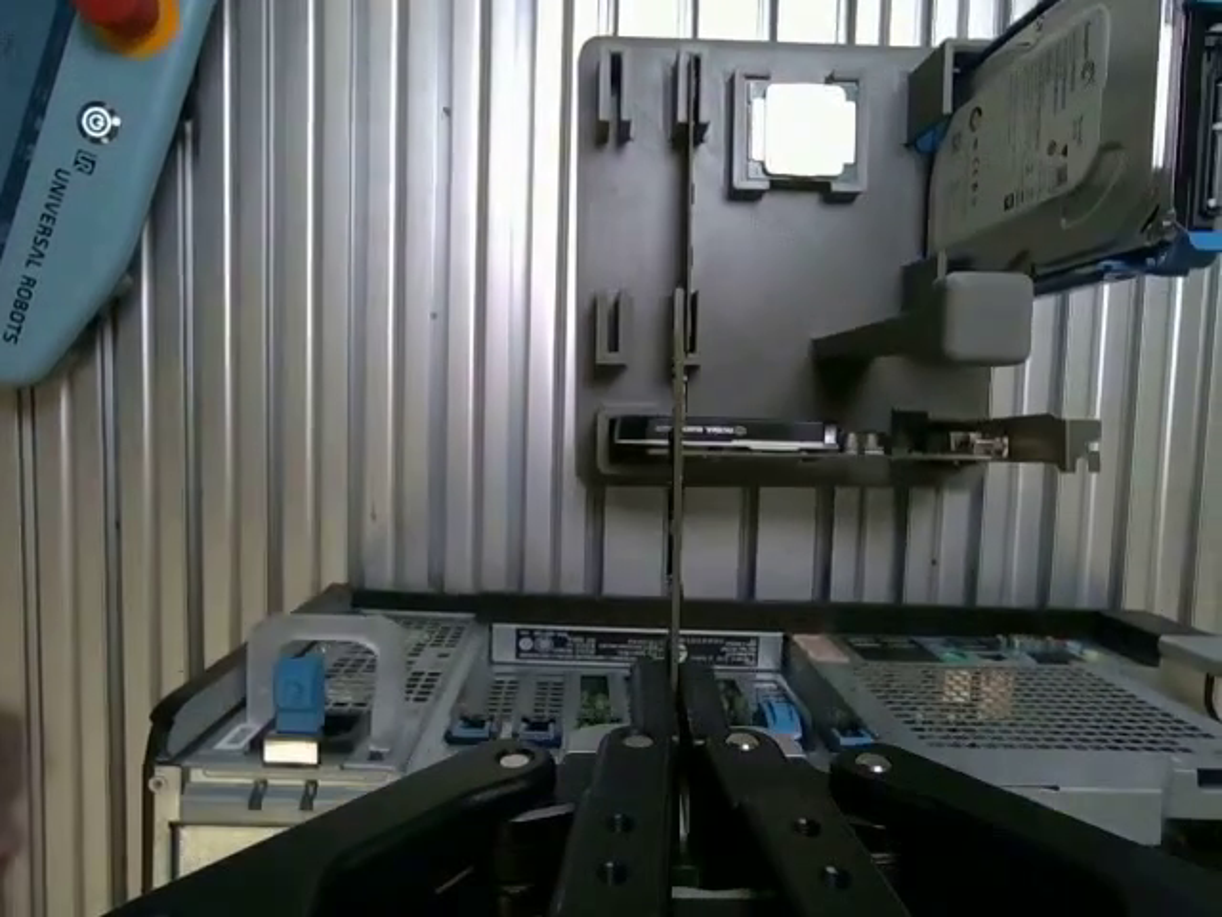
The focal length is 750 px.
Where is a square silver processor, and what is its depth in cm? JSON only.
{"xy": [804, 123], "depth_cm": 35.0}
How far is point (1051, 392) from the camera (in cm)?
38.7
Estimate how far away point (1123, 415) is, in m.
0.390
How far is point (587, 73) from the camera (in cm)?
36.1
